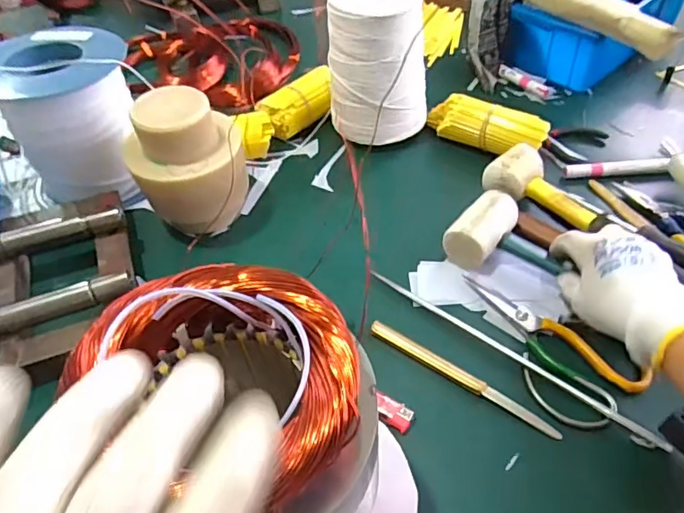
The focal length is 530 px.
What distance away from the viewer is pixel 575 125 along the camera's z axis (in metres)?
0.675

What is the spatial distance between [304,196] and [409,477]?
359mm

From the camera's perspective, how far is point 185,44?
85.0 cm

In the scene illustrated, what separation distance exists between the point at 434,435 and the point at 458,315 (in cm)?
12.6

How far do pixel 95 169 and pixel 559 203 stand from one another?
0.495 meters

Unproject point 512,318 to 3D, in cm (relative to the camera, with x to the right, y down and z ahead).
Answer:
(15.9, 5.8, 47.3)

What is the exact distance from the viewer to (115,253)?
1.788 feet

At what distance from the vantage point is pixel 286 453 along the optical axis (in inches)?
8.45

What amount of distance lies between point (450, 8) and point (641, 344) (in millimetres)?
731

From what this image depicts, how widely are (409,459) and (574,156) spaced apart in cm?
43.7

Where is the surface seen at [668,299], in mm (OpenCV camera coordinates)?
(241, 31, 368)

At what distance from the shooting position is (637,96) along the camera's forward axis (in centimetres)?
72.2

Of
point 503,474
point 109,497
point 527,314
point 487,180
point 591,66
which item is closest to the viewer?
point 109,497

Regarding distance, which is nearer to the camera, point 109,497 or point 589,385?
point 109,497

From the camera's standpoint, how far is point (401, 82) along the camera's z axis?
0.631 metres

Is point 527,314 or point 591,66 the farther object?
point 591,66

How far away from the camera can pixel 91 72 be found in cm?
57.8

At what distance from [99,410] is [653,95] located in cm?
79.7

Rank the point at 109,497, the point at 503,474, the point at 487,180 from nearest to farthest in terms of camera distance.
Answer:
the point at 109,497
the point at 503,474
the point at 487,180

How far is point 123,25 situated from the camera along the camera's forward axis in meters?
1.090

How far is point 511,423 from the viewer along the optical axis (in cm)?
40.7

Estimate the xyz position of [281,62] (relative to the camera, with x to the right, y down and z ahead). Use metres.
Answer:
(-0.083, -0.273, 0.806)

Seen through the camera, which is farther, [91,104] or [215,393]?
[91,104]
